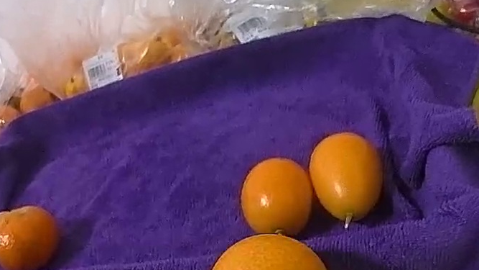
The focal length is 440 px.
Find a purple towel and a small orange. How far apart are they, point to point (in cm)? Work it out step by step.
Purple towel: pixel (138, 167), depth ≈ 28.3 cm
Small orange: pixel (278, 189), depth ≈ 18.4 cm
Difference in the image plane ≈ 9.1 cm
Depth difference = 28.3 - 18.4 = 9.9 cm
Total distance = √(difference in the image plane² + depth difference²) = √(9.1² + 9.9²) = 13.4 cm
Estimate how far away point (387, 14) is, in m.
0.268
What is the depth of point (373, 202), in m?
0.178
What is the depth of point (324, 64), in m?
0.297
